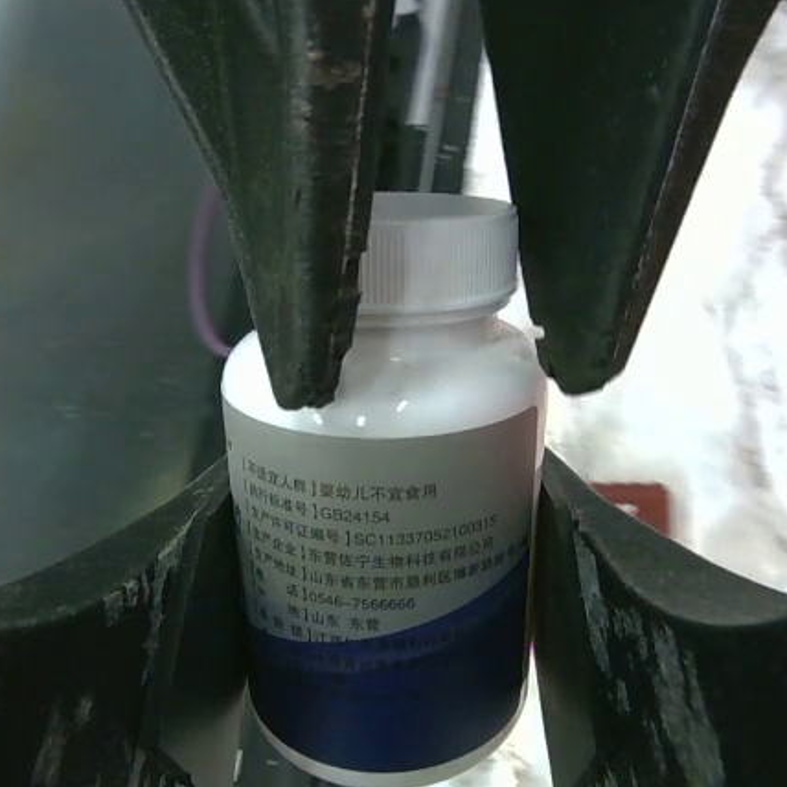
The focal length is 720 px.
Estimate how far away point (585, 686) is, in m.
0.091
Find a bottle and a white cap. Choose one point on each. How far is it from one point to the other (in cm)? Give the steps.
Bottle: pixel (385, 501), depth: about 9.3 cm
White cap: pixel (442, 250), depth: about 9.1 cm
Offset in the image plane: about 3.3 cm
Depth offset = 9.3 - 9.1 = 0.2 cm
Total distance = sqrt(offset in the image plane^2 + depth offset^2) = sqrt(3.3^2 + 0.2^2) = 3.3 cm
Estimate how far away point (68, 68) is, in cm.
65.6
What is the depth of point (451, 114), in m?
0.477
